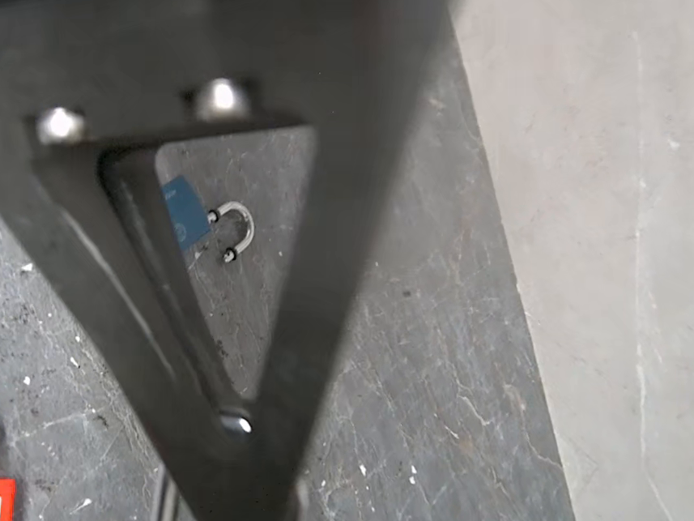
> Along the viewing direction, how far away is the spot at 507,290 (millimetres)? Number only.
585
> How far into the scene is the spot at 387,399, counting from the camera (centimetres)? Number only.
43.2
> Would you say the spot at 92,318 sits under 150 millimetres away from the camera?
yes
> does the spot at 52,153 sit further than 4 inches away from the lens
no
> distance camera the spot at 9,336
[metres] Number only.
0.244
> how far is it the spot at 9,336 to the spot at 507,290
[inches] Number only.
18.3
